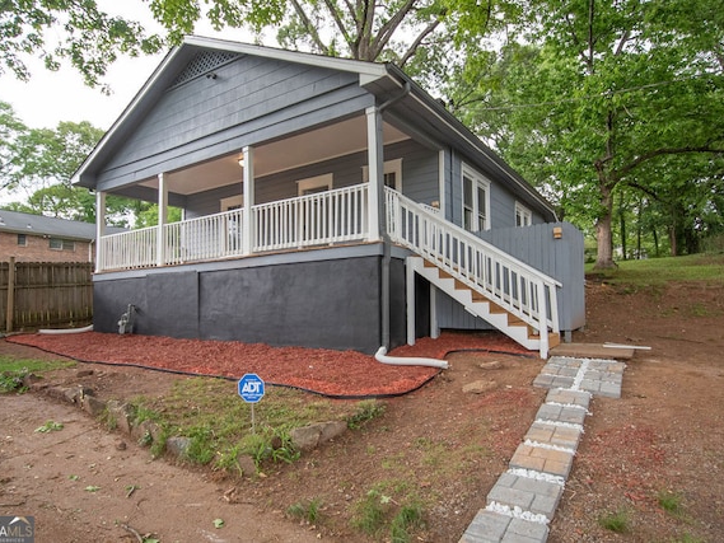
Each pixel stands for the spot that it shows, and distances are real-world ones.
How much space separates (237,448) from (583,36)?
14.9m

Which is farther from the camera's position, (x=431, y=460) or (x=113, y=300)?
(x=113, y=300)

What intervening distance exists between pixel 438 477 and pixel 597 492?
911 millimetres

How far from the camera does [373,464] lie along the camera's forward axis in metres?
2.82

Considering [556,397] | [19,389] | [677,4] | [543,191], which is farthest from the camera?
[543,191]

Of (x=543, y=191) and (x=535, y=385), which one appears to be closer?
(x=535, y=385)

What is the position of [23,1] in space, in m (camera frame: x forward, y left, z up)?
(9.56, 8.27, 6.59)

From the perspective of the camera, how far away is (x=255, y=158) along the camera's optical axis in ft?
29.5

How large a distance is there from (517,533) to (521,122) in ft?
43.7

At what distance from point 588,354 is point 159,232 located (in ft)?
28.1

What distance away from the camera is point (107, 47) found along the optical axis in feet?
36.2

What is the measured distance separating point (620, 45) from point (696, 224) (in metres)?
14.6

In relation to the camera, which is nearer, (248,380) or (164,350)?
(248,380)

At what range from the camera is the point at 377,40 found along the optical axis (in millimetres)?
14535

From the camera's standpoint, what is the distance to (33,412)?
424 cm

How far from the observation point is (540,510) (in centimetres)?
209

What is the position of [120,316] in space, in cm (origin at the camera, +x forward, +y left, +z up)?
(962, 595, -109)

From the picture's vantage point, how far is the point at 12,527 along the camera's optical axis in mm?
2245

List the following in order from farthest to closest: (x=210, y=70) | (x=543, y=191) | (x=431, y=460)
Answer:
(x=543, y=191)
(x=210, y=70)
(x=431, y=460)

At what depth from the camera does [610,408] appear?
3.46m

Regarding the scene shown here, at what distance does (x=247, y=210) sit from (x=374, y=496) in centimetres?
596

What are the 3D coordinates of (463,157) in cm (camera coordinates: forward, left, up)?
(872, -225, 254)

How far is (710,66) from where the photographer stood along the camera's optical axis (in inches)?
425
